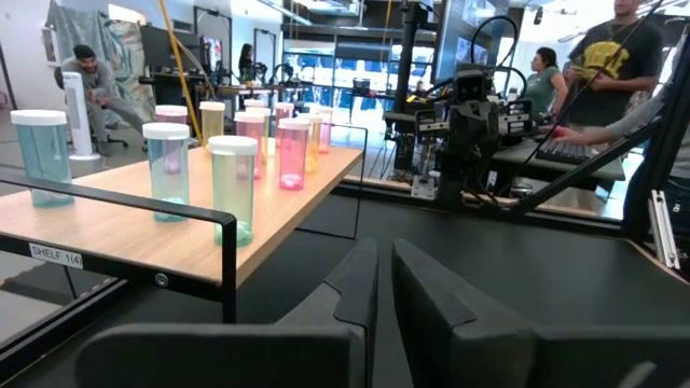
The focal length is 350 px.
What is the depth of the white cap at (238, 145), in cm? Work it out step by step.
Real size ≈ 2.7 cm
Opposite edges: (208, 145), (257, 145)
Size in the image = 257 - 208 = 49 px
Depth = focal length · real size / size in the image = 350 · 2.7 / 49 = 19.3 cm
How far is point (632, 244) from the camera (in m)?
0.662
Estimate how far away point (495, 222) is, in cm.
70.6
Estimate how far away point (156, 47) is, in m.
4.331
